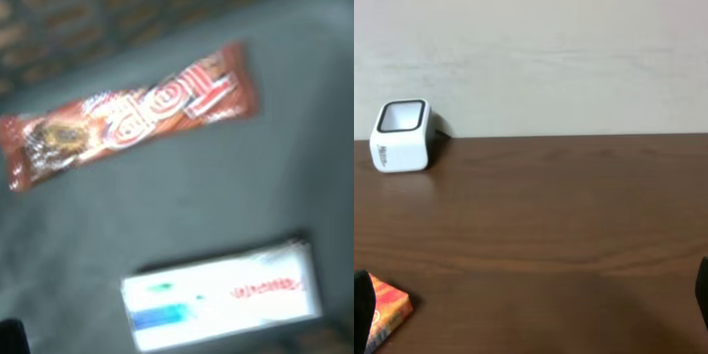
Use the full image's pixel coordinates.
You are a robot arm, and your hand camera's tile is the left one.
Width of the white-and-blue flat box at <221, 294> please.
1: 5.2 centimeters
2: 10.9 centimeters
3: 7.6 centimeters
1: 5.2 centimeters
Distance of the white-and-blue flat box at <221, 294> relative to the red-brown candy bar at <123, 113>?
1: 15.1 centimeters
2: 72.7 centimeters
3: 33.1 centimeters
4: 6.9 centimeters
1: 15.1 centimeters
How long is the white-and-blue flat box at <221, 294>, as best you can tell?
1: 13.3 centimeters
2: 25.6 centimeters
1: 13.3 centimeters
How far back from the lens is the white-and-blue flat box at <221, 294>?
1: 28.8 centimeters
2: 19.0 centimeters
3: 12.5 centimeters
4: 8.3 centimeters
1: 28.8 centimeters
